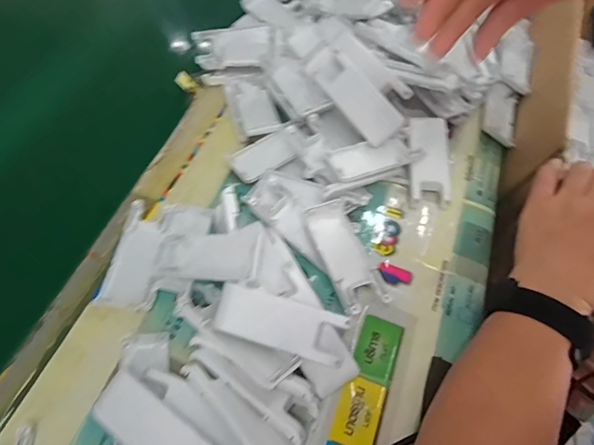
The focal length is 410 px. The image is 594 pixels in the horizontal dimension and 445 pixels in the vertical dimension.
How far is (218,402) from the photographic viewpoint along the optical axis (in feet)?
0.976

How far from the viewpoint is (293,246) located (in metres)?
0.383

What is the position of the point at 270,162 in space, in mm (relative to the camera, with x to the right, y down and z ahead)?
(-28, -62, 427)

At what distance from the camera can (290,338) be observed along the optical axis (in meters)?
0.316

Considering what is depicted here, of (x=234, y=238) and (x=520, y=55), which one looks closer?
(x=234, y=238)

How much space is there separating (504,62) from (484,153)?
0.481ft

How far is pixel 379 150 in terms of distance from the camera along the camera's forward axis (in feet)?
1.427

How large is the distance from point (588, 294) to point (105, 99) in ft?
1.880

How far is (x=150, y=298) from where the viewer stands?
0.349 meters

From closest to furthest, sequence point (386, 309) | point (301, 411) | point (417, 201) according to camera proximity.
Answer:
1. point (301, 411)
2. point (386, 309)
3. point (417, 201)

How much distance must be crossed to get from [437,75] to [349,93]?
9.9cm

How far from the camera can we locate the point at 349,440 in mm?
313

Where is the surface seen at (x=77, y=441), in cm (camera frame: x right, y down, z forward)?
(-16.9, 16.8, 30.4)

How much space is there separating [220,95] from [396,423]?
0.390 m

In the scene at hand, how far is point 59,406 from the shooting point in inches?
12.06

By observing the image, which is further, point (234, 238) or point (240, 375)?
point (234, 238)

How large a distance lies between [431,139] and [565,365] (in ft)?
0.779

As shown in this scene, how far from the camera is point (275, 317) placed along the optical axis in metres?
0.319

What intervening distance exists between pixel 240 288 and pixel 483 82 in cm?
37.1

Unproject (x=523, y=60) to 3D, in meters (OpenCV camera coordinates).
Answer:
(0.278, -0.201, 0.539)

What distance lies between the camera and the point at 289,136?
42.9 centimetres

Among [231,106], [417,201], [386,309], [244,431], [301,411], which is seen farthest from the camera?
[231,106]

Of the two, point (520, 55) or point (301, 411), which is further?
point (520, 55)
